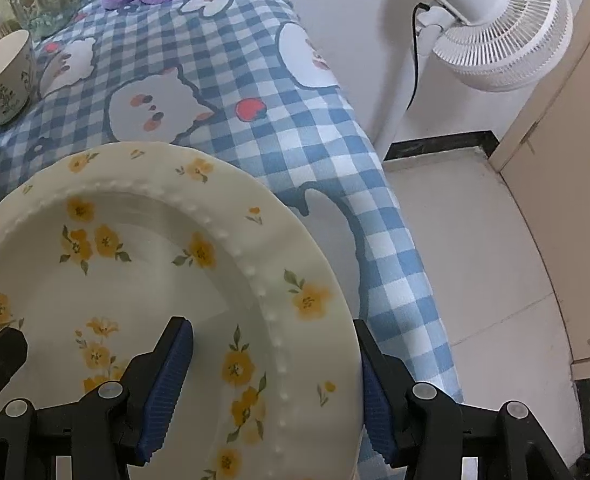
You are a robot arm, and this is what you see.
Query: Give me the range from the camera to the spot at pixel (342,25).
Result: about 56.2cm
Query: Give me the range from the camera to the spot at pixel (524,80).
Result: about 36.5cm
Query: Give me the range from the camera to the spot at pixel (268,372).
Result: about 9.7cm
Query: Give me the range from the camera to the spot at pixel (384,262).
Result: about 18.5cm
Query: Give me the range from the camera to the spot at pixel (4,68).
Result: about 17.5cm
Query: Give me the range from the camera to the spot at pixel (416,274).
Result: about 18.3cm
